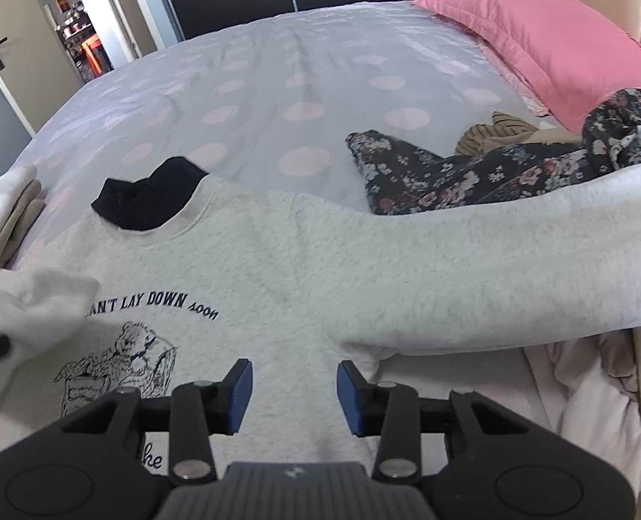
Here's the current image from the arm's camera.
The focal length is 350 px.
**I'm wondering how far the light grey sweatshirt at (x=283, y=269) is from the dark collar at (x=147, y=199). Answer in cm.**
20.6

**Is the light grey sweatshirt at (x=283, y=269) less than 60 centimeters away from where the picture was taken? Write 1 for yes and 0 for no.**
1

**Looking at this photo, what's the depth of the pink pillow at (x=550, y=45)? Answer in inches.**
19.7

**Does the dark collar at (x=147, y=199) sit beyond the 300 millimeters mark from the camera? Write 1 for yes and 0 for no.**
1

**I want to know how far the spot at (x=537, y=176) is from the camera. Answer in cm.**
26.6

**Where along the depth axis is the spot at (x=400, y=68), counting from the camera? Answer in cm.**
65.5

